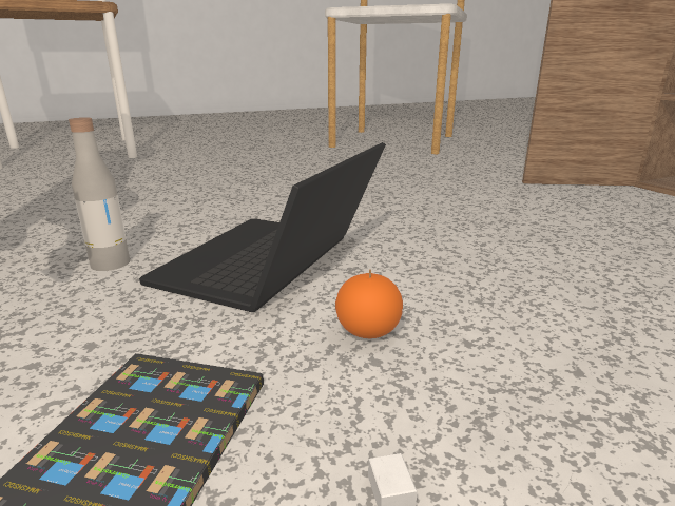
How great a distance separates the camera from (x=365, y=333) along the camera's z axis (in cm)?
53.8

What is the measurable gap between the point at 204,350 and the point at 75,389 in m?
0.133

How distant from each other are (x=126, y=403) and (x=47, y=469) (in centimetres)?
8.2

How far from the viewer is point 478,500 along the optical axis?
36.1cm

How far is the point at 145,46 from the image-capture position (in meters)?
2.468

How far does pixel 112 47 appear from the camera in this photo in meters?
1.415

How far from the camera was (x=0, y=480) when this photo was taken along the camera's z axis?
0.361 m

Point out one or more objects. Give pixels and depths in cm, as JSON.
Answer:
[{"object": "block", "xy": [391, 481], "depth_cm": 35.2}, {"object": "bottle", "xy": [97, 201], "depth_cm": 70.0}, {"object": "laptop", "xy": [292, 249], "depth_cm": 62.3}]

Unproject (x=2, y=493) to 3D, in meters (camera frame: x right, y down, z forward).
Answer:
(-0.252, 0.181, 0.350)

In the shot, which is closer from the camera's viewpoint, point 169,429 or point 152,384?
point 169,429

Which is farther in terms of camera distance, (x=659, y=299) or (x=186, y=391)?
(x=659, y=299)

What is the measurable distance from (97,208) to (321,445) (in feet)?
1.681

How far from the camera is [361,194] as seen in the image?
0.809 meters

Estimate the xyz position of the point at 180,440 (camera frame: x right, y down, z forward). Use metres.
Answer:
(-0.134, 0.160, 0.399)

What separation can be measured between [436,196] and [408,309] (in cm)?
56.1

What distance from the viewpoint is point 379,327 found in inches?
20.91

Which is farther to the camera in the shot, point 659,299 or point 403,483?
point 659,299

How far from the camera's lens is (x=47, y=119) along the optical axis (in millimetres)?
2396
